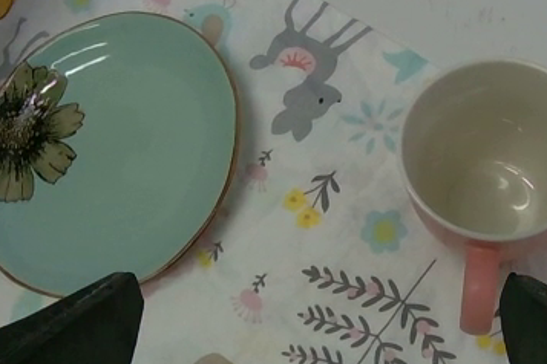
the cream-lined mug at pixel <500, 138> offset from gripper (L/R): right by 9.5 cm
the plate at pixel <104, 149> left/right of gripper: left
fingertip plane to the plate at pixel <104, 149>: 21.1 cm
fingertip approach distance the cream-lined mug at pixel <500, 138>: 15.1 cm
